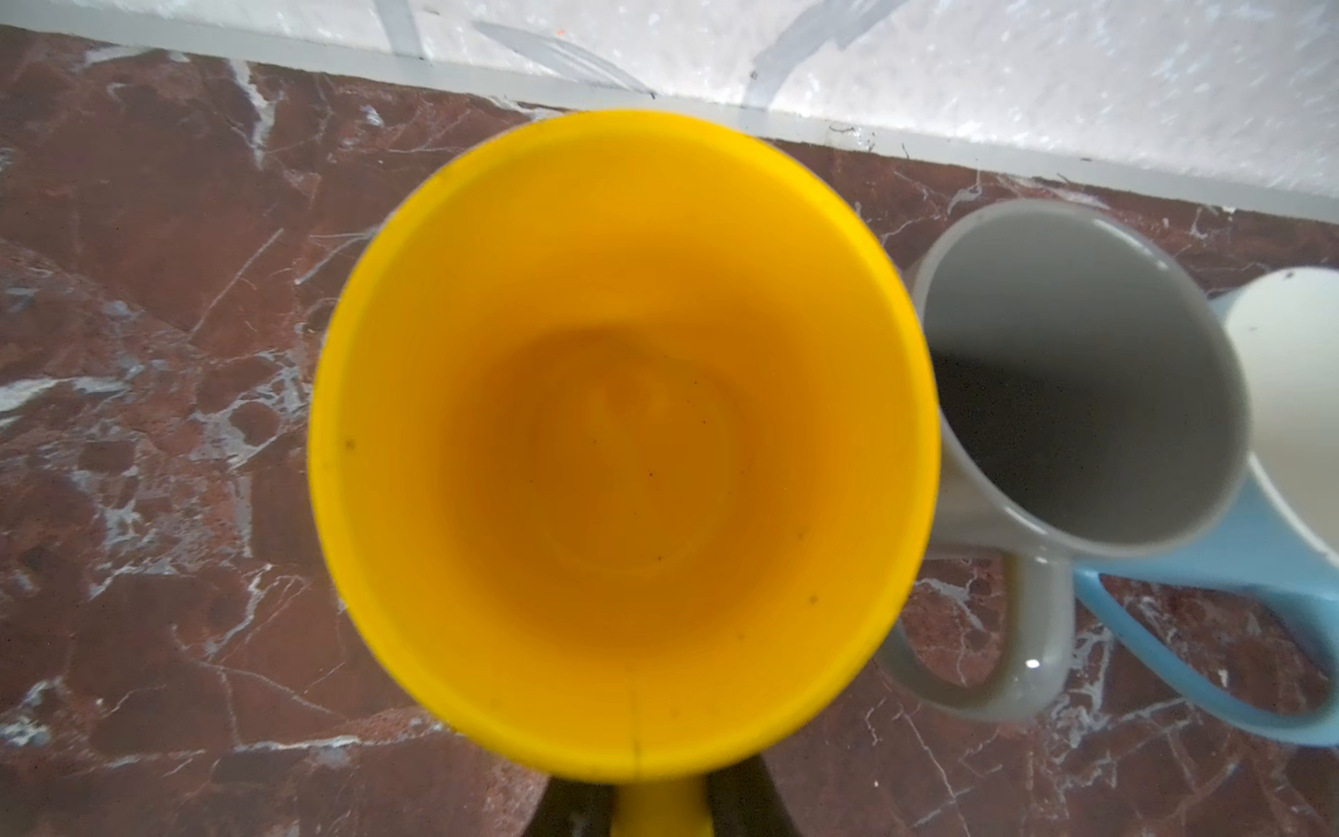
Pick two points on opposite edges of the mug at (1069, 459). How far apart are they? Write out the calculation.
True size: about 11.0 cm
Edge pixels: (1049, 701), (1091, 210)
Size in pixels = sqrt((1091 - 1049)^2 + (701 - 210)^2) = 493 px
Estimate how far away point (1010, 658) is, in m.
0.106
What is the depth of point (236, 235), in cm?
21.8
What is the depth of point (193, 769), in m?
0.166
